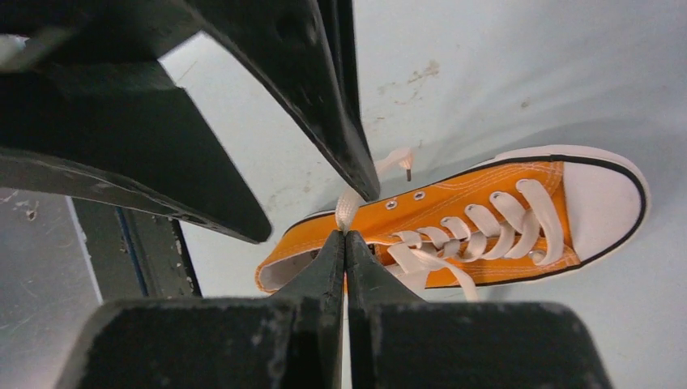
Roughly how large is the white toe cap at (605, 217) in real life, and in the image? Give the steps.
Physical size ≈ 4.9 cm
Edges: (599, 166), (610, 247)
Size in pixels = √((610 − 599)² + (247 − 166)²) = 82 px
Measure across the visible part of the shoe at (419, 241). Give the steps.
Physical size ≈ 24.5 cm
Edges: (255, 279), (648, 190)
Size in pixels = √((648 − 255)² + (279 − 190)²) = 403 px
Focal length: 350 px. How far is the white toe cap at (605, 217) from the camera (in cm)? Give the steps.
Depth = focal length × physical size ÷ size in pixels = 350 × 4.9 ÷ 82 = 20.9 cm
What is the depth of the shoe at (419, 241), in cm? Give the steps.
Depth = focal length × physical size ÷ size in pixels = 350 × 24.5 ÷ 403 = 21.3 cm
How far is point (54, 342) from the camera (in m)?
0.410
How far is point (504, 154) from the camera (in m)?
0.233
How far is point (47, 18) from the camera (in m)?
0.073
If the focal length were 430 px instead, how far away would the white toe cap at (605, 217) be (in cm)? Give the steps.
Depth = focal length × physical size ÷ size in pixels = 430 × 4.9 ÷ 82 = 25.7 cm
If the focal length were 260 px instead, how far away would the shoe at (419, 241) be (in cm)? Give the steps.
Depth = focal length × physical size ÷ size in pixels = 260 × 24.5 ÷ 403 = 15.8 cm
